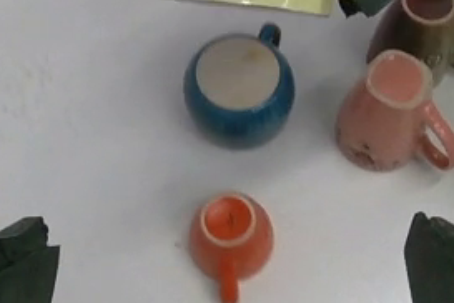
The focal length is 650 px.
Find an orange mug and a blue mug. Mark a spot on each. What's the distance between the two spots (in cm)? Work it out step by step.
Orange mug: at (231, 238), depth ≈ 43.8 cm
Blue mug: at (240, 79), depth ≈ 47.6 cm
Gap across the image ≈ 11.2 cm
Depth gap = 47.6 − 43.8 = 3.8 cm
Distance = √(gap across the image² + depth gap²) = √(11.2² + 3.8²) = 11.8 cm
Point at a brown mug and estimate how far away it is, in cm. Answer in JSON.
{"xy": [421, 20], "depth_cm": 46.5}
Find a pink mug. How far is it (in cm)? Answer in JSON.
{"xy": [388, 117], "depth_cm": 44.5}
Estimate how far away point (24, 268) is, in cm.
12.8
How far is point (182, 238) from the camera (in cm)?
49.5
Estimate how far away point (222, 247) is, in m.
0.44
